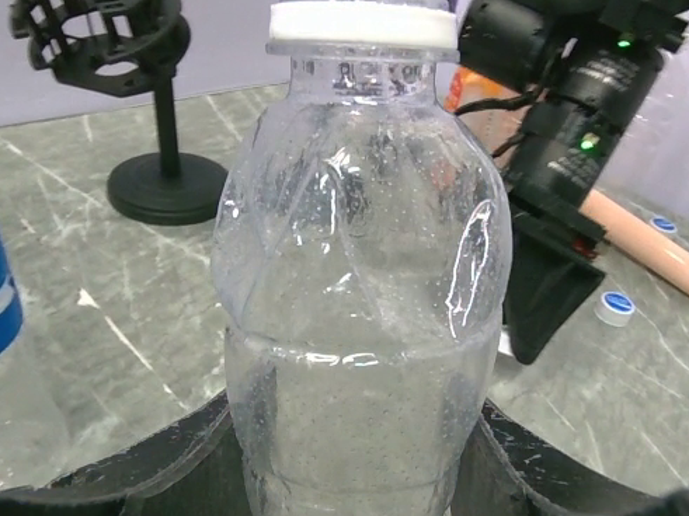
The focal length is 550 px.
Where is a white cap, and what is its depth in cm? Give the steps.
Location: (616, 307)
Opposite edges: (599, 300), (631, 317)
Size in pixels = √((631 - 599)² + (317 - 300)²) = 36 px
Actual size ≈ 3.0 cm
Distance from the camera = focal length × actual size / size in pixels = 550 × 3.0 / 36 = 45.8 cm
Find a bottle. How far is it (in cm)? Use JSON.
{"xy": [2, 426], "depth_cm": 25.6}
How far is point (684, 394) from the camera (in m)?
0.420
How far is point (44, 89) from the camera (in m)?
0.581
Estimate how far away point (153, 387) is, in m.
0.341
